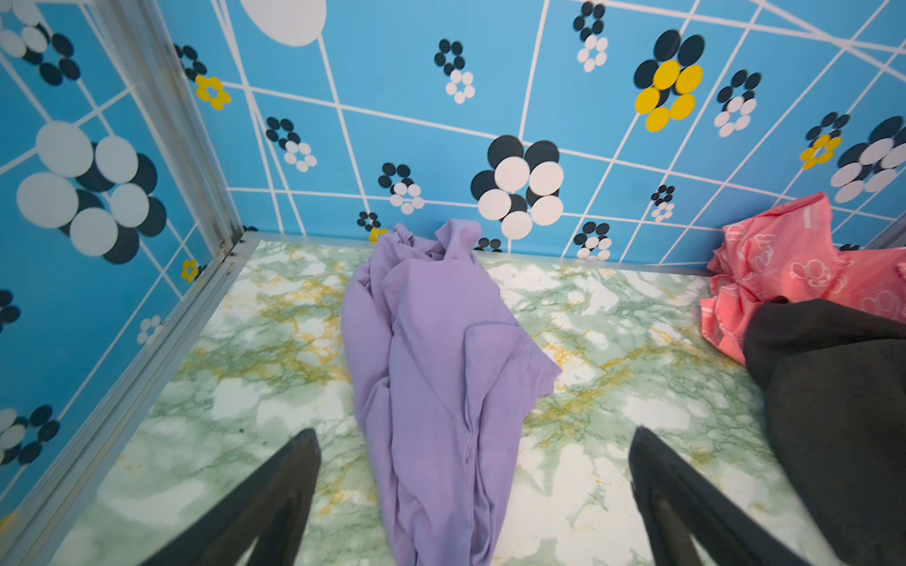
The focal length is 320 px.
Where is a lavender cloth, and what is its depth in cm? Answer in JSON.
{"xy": [451, 372], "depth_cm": 34.2}
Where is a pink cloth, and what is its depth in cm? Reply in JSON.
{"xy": [778, 256], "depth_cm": 46.1}
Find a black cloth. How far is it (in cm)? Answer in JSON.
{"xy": [826, 354], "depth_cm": 37.5}
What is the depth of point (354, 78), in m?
0.40
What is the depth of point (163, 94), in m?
0.38
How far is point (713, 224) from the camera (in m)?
0.58
